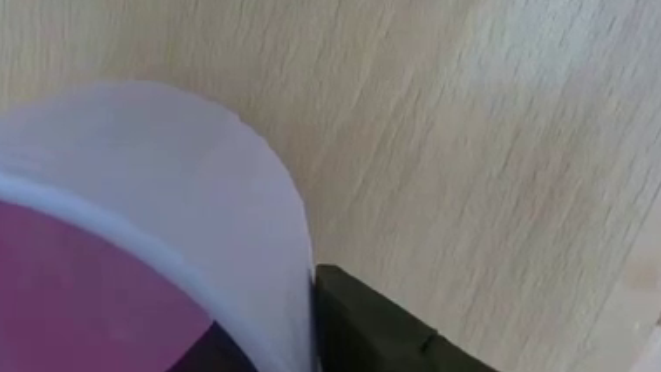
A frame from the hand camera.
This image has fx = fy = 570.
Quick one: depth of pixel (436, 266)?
Around 203 millimeters.
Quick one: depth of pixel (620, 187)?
Around 194 millimeters.
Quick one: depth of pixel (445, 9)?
Around 180 millimeters.
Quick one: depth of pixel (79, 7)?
Around 179 millimeters.
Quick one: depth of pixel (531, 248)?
Around 200 millimeters.
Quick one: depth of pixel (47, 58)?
Around 184 millimeters.
